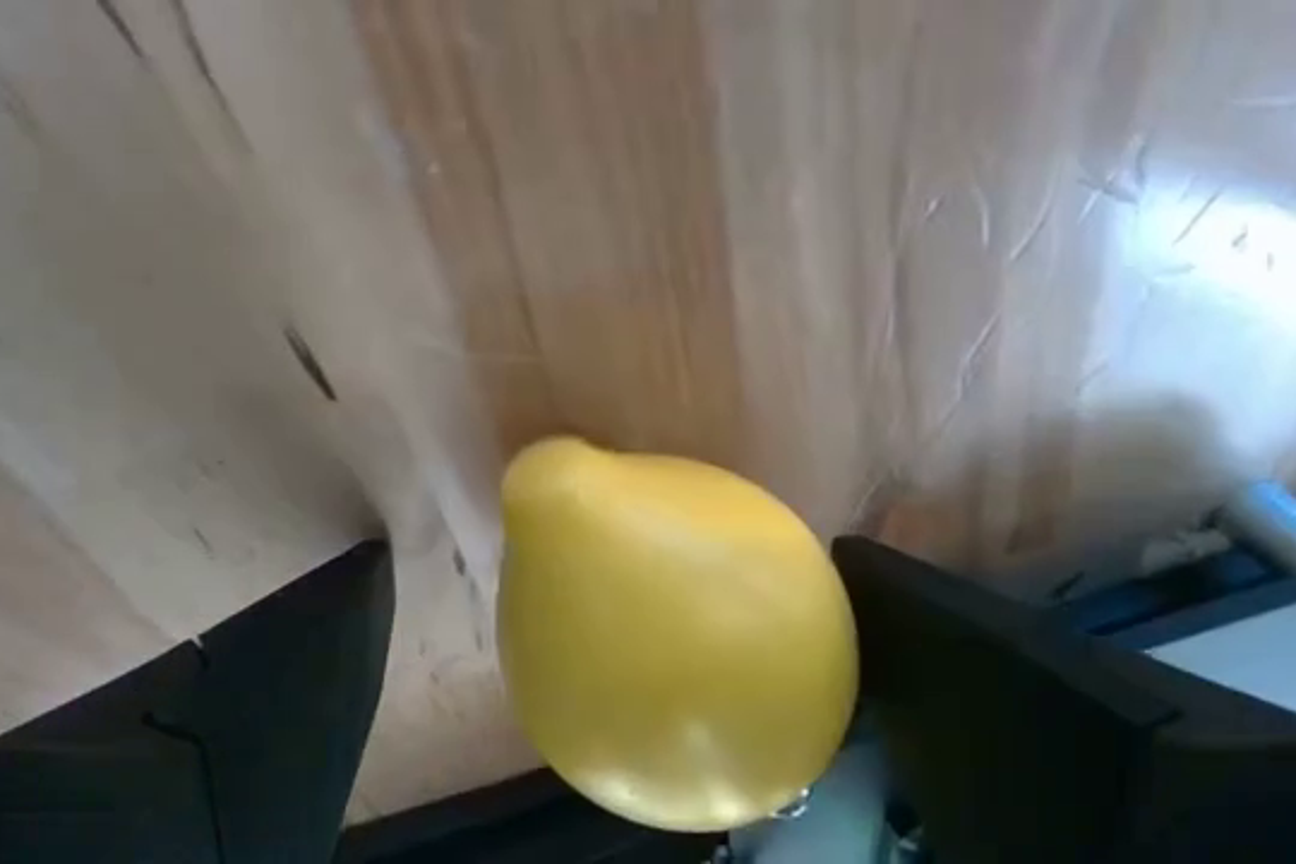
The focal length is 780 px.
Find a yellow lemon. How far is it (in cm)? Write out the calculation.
Location: (675, 637)
Opposite edges: (500, 634), (855, 634)
Span in the image = 855 - 500 = 355 px
Actual span ~ 4.2 cm
Depth = focal length * actual span / span in the image = 780 * 4.2 / 355 = 9.2 cm
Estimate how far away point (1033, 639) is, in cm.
7.3
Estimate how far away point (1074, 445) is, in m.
0.125
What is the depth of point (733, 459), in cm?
11.0
